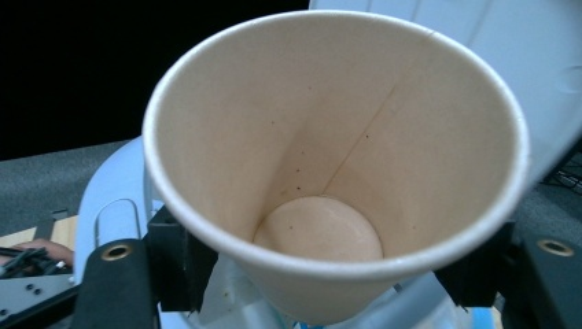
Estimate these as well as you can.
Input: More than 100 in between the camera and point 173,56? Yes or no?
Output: no
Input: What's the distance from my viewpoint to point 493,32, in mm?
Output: ~109 mm
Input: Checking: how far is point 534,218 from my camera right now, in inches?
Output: ~53.3 in
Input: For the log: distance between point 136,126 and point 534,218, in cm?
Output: ~186.1 cm
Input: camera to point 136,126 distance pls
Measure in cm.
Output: ~134.5 cm
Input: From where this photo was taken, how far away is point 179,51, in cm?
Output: ~117.7 cm
